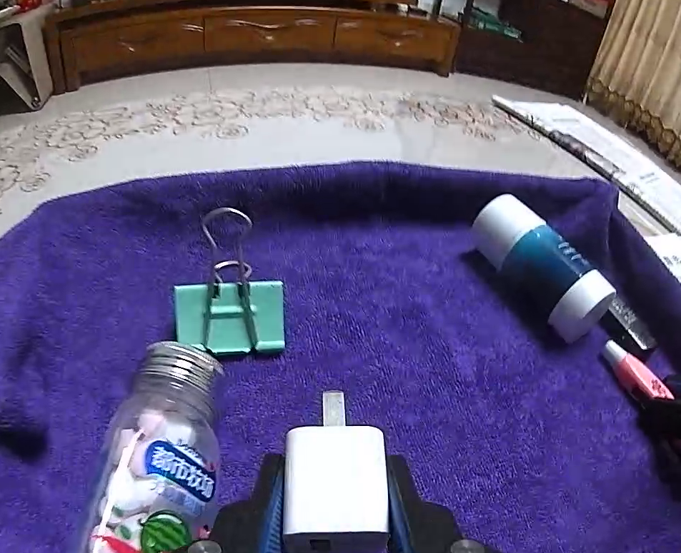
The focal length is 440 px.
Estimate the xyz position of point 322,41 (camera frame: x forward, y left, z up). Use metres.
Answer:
(1.783, 0.074, 1.075)

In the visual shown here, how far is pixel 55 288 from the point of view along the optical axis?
0.155m

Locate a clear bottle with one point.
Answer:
(158, 467)

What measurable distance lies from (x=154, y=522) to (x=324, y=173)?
6.74 inches

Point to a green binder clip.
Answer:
[230, 317]

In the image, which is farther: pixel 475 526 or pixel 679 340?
pixel 679 340

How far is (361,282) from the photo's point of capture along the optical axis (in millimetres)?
202

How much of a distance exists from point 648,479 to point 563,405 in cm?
5.6

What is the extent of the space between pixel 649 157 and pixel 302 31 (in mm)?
1892

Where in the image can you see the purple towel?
(411, 304)

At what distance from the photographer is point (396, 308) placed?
193 mm

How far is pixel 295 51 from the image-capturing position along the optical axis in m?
1.782

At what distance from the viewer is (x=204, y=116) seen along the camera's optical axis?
339 millimetres

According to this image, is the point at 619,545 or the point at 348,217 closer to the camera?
the point at 619,545

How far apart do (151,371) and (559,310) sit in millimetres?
168

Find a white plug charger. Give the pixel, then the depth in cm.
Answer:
(337, 481), 9.5 cm

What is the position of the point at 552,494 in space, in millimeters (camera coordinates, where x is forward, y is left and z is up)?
(136, -81, -78)

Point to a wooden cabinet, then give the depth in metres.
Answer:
[254, 31], 1.665 metres

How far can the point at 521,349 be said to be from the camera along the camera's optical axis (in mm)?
186

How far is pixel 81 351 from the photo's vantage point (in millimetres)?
152

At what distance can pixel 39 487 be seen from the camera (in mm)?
108

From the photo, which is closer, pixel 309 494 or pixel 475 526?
pixel 309 494
